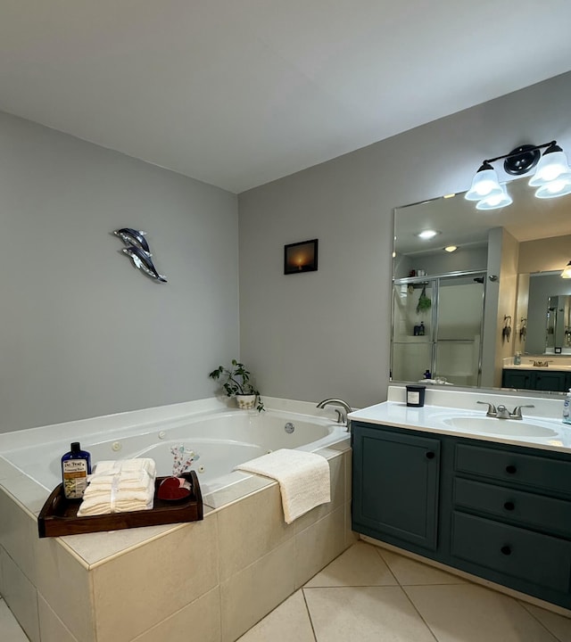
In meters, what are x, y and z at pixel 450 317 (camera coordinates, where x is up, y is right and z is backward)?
(0.02, 1.00, -2.21)

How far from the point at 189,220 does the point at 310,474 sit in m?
2.20

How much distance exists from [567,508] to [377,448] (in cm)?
81

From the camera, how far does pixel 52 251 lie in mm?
2234

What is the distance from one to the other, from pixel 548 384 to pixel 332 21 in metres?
2.01

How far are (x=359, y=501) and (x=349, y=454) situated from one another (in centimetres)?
26

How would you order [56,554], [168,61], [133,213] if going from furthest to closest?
[133,213]
[168,61]
[56,554]

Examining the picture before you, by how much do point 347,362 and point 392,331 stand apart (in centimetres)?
42

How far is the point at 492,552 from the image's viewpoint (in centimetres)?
162

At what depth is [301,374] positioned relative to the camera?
293cm

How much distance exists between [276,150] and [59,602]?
8.63 ft

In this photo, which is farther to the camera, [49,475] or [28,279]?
[28,279]

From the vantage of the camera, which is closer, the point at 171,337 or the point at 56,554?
the point at 56,554

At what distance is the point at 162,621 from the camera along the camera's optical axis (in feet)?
3.90

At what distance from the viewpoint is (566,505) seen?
57.1 inches

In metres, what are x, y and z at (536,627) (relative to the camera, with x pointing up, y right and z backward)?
(-1.27, 1.04, -1.51)

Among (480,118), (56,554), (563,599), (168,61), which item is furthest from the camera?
(480,118)

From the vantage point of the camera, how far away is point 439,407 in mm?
2203

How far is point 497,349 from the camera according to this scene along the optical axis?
2.04 meters

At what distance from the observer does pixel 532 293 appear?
76.0 inches

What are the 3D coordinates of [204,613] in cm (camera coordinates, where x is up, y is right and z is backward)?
(-106, -29, -132)

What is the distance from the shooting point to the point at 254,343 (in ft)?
10.7

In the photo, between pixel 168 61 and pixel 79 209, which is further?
pixel 79 209
